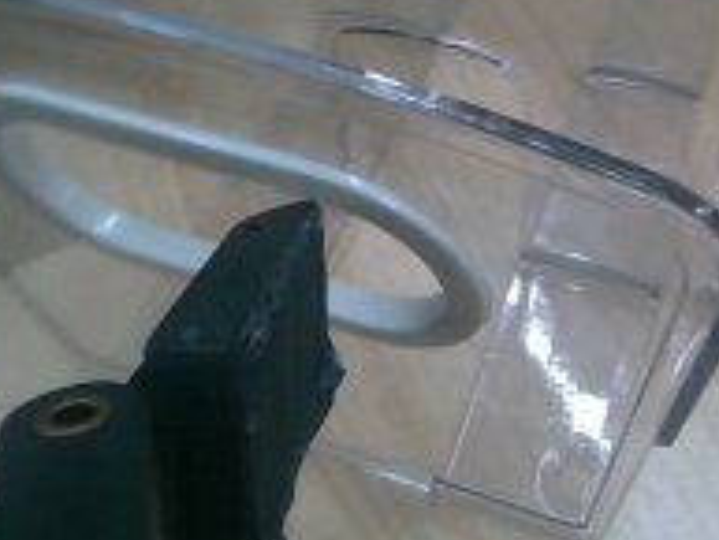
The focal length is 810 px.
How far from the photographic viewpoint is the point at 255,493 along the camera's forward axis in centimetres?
7.5

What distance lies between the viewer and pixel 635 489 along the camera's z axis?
202mm

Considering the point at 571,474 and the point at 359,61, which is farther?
the point at 359,61

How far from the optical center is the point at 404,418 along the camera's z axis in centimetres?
22.1

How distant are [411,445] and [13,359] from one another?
4.69 inches

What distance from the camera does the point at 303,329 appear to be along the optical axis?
0.088 meters

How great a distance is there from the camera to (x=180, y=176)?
0.279 metres

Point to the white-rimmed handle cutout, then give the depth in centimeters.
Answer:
[221,202], 27.0 centimeters

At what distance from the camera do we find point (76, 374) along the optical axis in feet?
0.802

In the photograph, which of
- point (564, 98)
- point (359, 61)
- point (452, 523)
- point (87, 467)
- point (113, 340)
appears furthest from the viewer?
point (359, 61)

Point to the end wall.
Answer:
[426, 117]

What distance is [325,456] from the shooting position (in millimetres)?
220

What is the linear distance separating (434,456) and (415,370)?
0.98 inches

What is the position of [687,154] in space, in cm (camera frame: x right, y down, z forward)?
(10.7, -3.7, 25.1)

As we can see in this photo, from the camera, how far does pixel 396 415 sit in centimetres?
22.3

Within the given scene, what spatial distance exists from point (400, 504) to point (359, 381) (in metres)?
0.036

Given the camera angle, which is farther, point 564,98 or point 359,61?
point 359,61

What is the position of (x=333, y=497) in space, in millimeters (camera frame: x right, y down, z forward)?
(-6, 57, 213)

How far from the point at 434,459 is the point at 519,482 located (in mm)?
23
